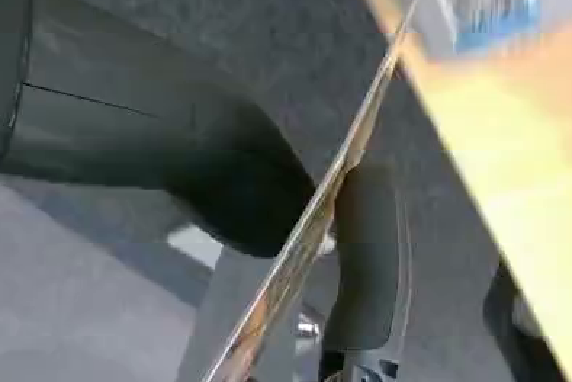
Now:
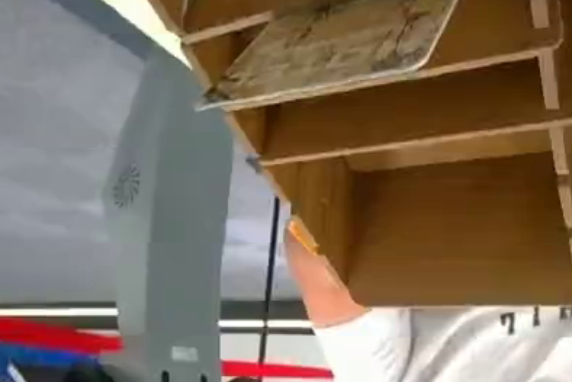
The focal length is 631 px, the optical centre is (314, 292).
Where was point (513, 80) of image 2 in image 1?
out of view
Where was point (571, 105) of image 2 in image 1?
out of view
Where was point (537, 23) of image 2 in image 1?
out of view
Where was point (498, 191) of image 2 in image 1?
out of view
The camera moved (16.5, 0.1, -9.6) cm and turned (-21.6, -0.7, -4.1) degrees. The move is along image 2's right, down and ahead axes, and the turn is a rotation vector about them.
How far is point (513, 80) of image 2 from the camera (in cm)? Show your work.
In image 1: out of view, so can't triangulate
Depth ≈ 18.6 cm
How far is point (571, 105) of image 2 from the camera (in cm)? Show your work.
In image 1: out of view, so can't triangulate
Depth ≈ 17.4 cm
